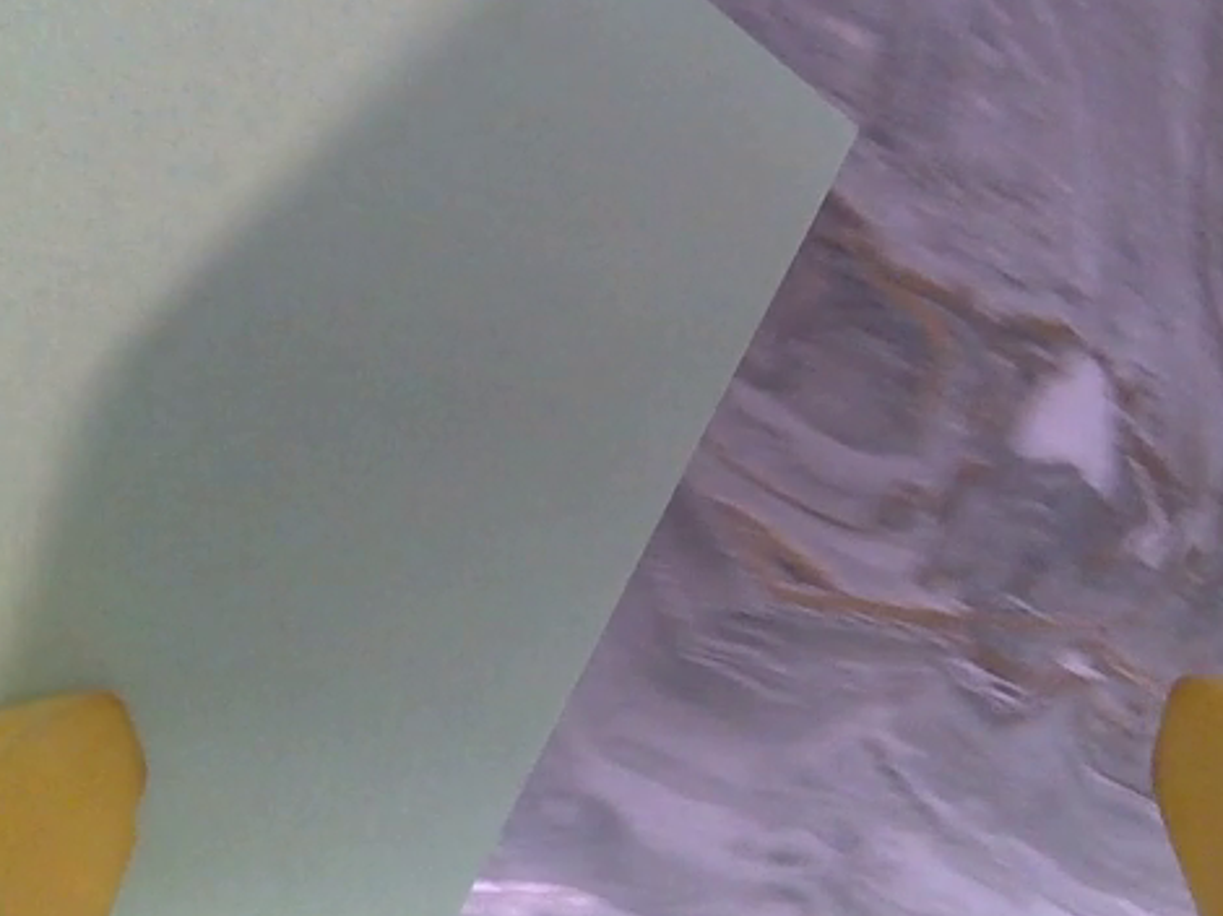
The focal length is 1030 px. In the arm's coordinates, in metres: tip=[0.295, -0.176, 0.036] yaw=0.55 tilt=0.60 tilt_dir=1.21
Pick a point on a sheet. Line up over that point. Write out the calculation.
Sheet: at (219, 253)
Going straight down, the gripper lands at: (543, 662)
Error right in the picture ≈ -0.033 m
Error up in the picture ≈ 0.045 m
Picture right, in the arm's axes = (cos(yaw), sin(yaw)) = (cos(0.55), sin(0.55)) = (0.853, 0.523)
Picture up, in the arm's axes = (-sin(yaw), cos(yaw)) = (-0.523, 0.853)
Move = error right × picture right + error up × picture up = -0.033 × (0.853, 0.523) + 0.045 × (-0.523, 0.853) = (-0.052, 0.021) m
New position = tip + move = (0.295, -0.176) + (-0.052, 0.021) = (0.243, -0.155) m
Length of the move = √((-0.052)² + 0.021²) = 0.056 m
Already lined up (within 0.02 m)? 0.056 ≥ 0.02, so no
